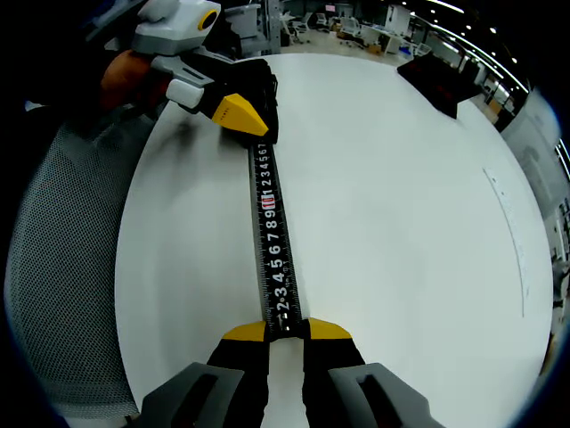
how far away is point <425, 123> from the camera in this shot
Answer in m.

about 0.223 metres

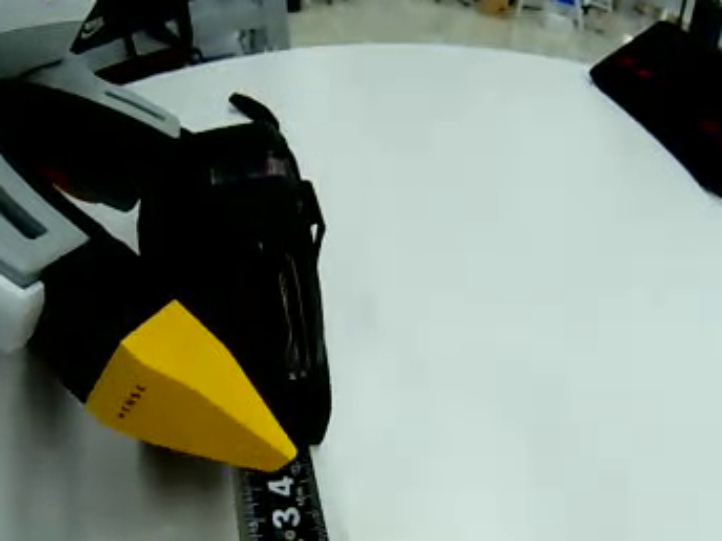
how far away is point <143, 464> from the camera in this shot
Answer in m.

about 0.132 metres

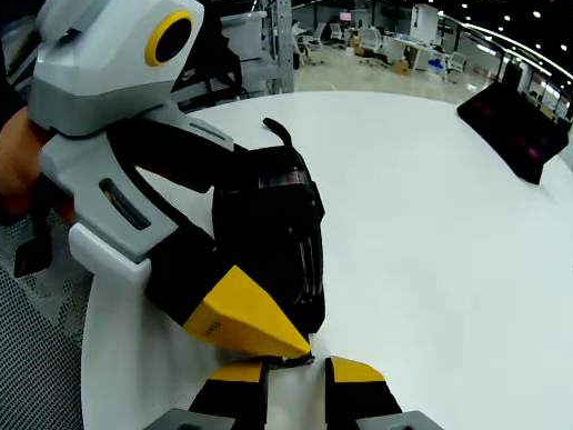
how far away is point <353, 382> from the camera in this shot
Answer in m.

about 0.072 metres

